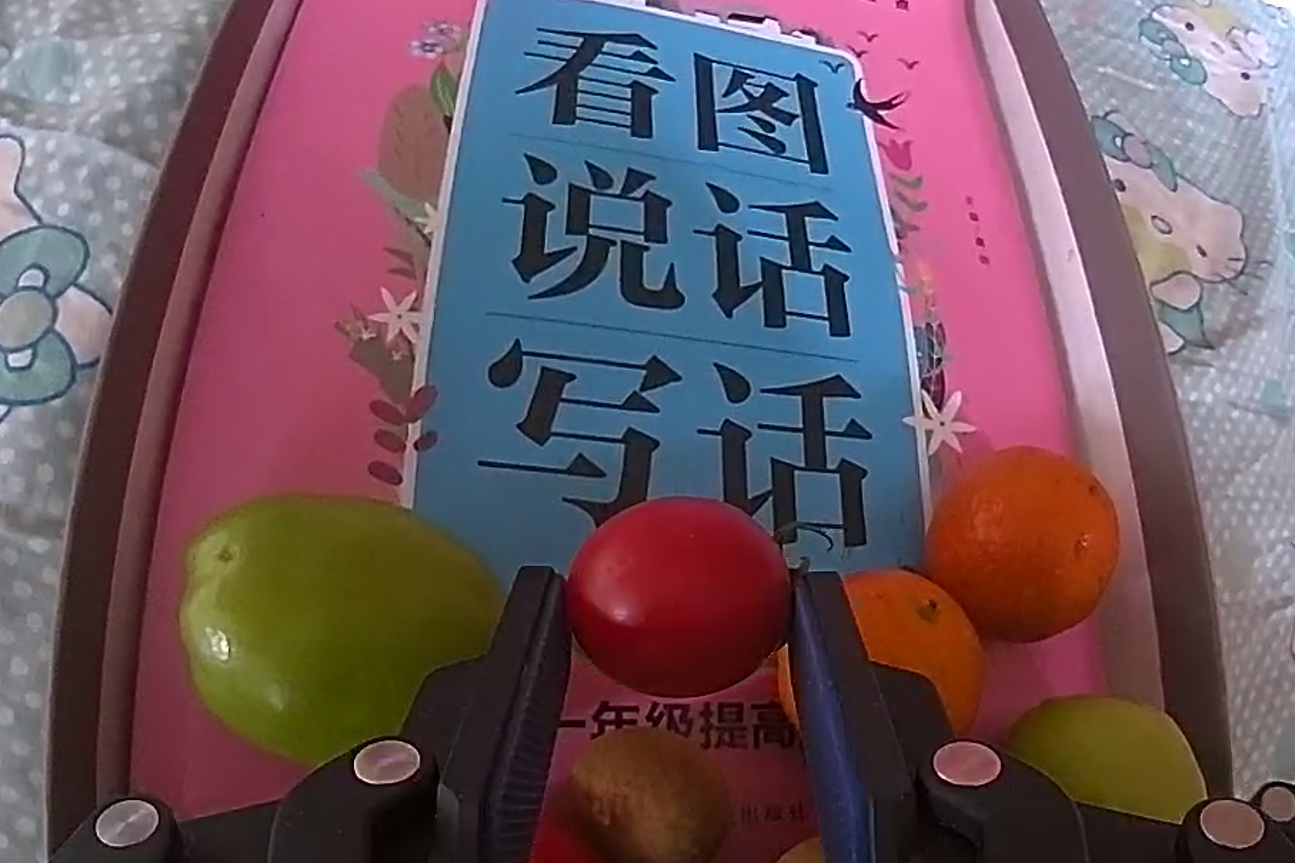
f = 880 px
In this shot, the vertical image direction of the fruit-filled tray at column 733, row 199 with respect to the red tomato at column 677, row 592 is up.
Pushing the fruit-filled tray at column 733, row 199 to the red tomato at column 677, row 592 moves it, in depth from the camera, closer
